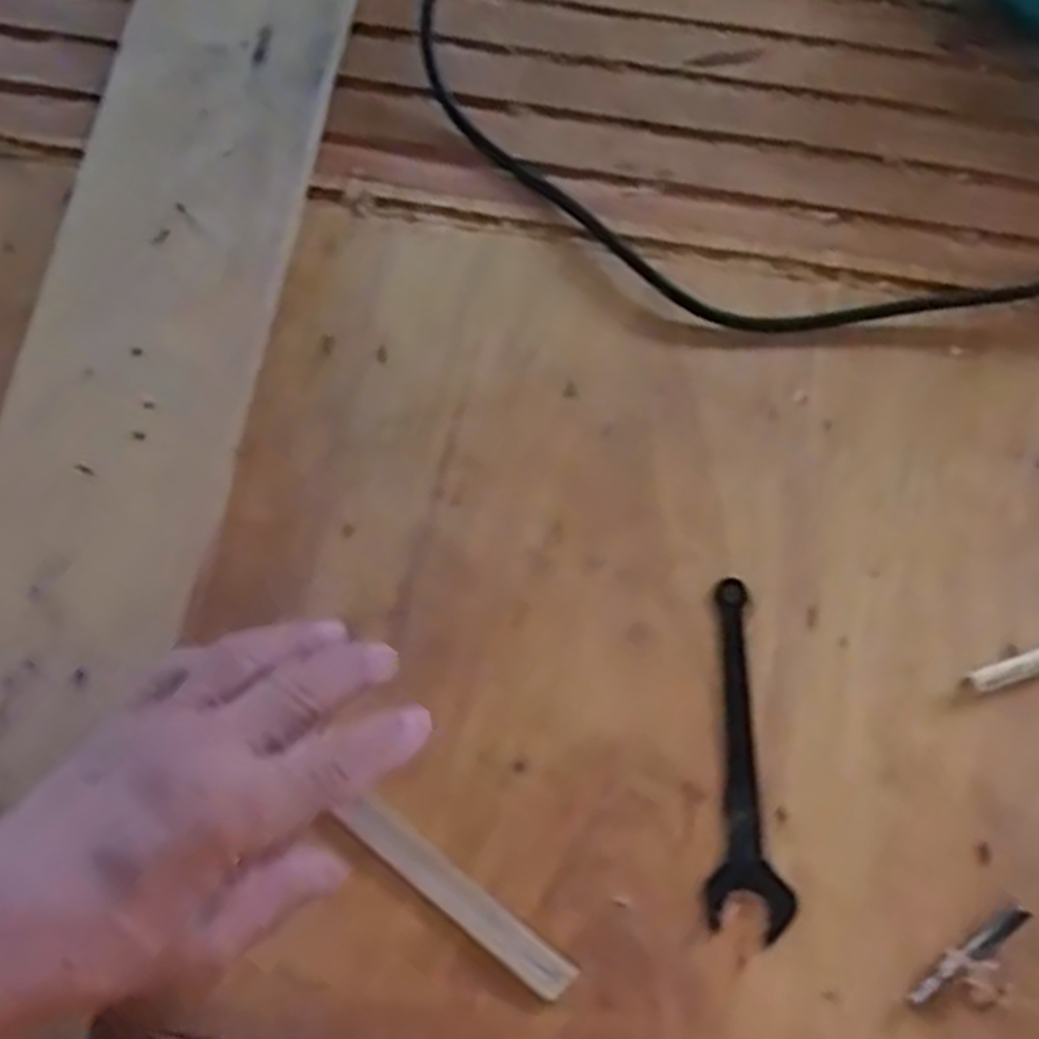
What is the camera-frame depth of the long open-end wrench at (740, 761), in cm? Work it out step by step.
Edges: (719, 581), (717, 929)
Real size across the line of sight ≈ 14.9 cm
Size in pixels = √((719 − 717)² + (929 − 581)²) = 348 px
Focal length ≈ 1110 px
Distance from the camera = focal length × real size ÷ size in pixels = 1110 × 14.9 ÷ 348 = 47.5 cm
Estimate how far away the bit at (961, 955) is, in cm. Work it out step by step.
Edges: (909, 1005), (1026, 909)
Real size across the line of sight ≈ 6.1 cm
Size in pixels = √((1026 − 909)² + (1005 − 909)²) = 151 px
Distance from the camera = focal length × real size ÷ size in pixels = 1110 × 6.1 ÷ 151 = 44.8 cm
